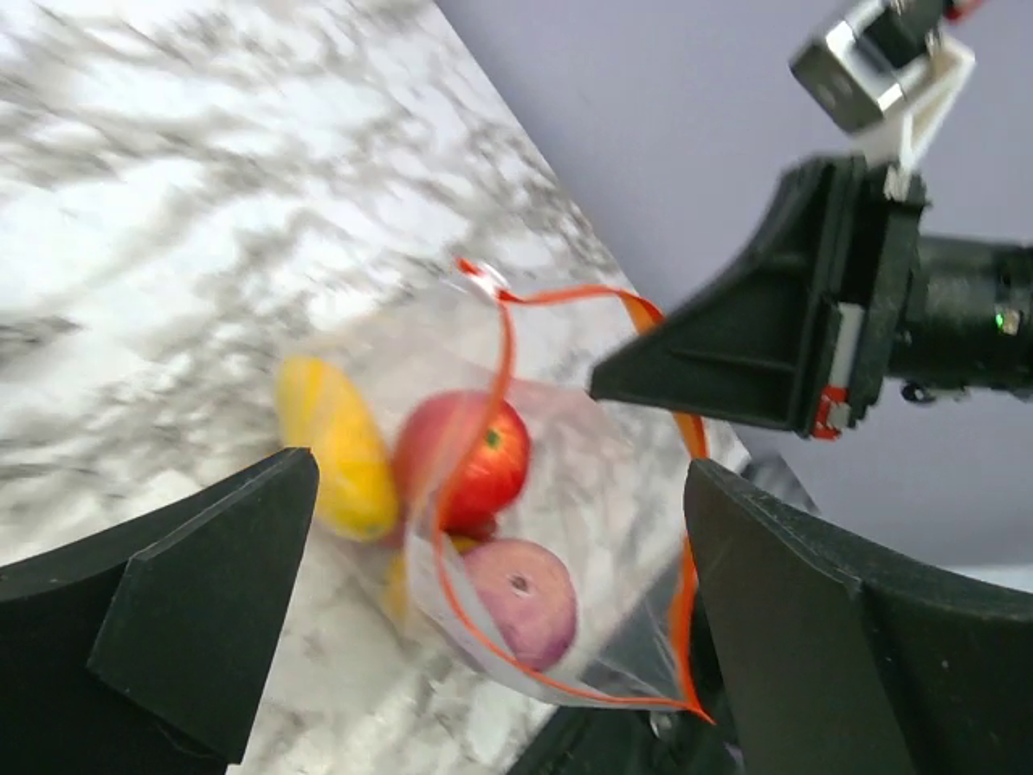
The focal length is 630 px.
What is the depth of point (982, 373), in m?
0.226
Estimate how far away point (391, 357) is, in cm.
50.0
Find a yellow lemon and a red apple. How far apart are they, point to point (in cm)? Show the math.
Yellow lemon: at (325, 415), depth ≈ 35.8 cm
Red apple: at (522, 582), depth ≈ 33.0 cm
Offset across the image ≈ 14.1 cm
Depth offset = 35.8 − 33.0 = 2.8 cm
Distance = √(offset across the image² + depth offset²) = √(14.1² + 2.8²) = 14.4 cm
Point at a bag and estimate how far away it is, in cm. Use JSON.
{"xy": [486, 491], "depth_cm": 33.2}
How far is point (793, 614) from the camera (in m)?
0.088
